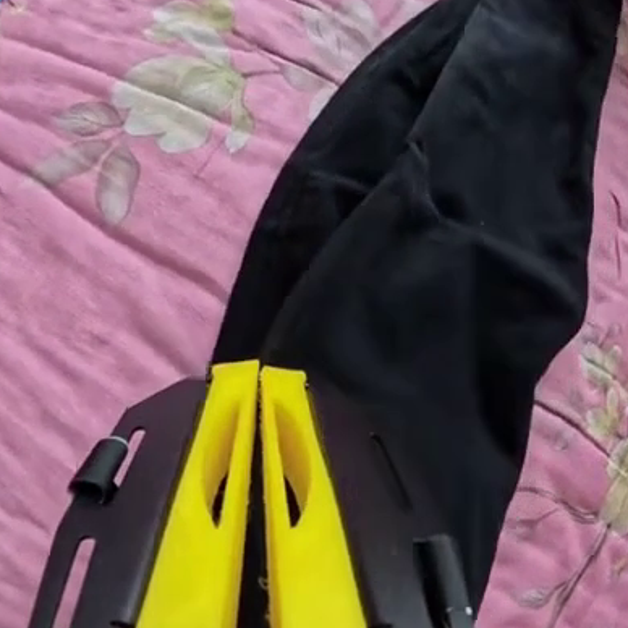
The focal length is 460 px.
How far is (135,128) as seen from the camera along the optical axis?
0.852 ft

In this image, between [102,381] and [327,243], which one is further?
[327,243]

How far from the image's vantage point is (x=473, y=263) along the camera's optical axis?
0.269 m

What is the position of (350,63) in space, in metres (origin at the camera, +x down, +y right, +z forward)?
(-0.172, 0.028, 0.291)

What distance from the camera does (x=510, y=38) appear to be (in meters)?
0.313

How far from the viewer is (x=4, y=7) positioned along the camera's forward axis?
273mm

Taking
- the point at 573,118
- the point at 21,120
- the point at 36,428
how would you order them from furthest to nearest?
the point at 573,118 > the point at 21,120 > the point at 36,428

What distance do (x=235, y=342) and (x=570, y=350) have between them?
208 mm

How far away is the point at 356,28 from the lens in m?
0.297

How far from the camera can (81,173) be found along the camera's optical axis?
25.2 centimetres

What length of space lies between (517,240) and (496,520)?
173 millimetres

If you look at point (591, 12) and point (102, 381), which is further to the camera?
point (591, 12)

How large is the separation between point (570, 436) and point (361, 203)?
0.192 meters

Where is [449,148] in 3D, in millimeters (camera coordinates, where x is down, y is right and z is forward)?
(-109, 89, 285)

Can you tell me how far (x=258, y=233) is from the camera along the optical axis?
0.845 feet

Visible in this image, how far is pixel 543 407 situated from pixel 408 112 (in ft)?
0.679

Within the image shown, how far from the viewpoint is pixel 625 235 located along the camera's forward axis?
0.289 metres

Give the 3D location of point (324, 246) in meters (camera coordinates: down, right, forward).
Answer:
(-0.040, 0.006, 0.267)

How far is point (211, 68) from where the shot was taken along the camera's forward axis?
0.894 feet

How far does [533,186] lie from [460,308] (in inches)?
4.35

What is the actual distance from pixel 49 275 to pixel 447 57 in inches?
12.35

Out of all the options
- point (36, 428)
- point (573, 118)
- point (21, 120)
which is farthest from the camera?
point (573, 118)

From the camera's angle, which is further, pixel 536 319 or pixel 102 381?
pixel 536 319
